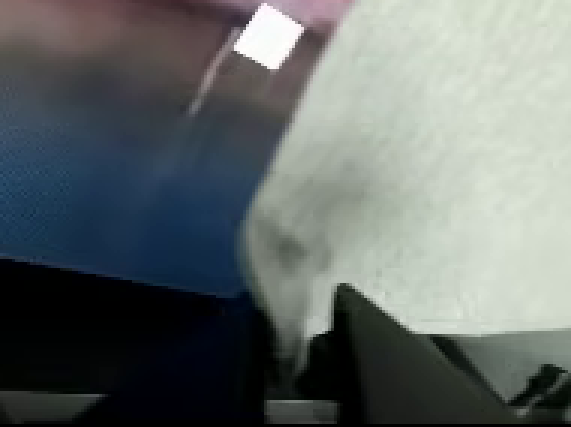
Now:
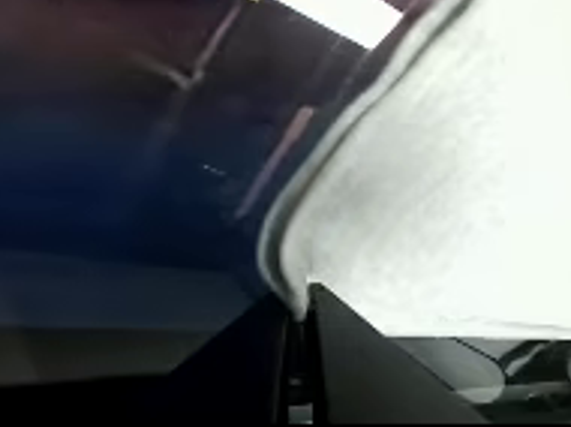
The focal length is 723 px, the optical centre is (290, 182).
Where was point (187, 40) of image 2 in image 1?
moved
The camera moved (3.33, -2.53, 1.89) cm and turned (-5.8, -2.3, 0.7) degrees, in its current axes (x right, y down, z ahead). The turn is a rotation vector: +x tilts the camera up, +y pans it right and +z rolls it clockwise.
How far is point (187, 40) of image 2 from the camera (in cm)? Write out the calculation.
Match in image 1: it moved, so can't triangulate
Estimated depth: about 13.0 cm
